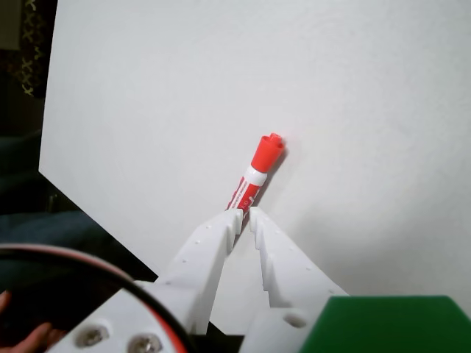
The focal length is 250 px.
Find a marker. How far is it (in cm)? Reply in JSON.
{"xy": [270, 147], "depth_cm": 17.0}
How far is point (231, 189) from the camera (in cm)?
22.0
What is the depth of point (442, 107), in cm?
14.2
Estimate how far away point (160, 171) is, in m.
0.253
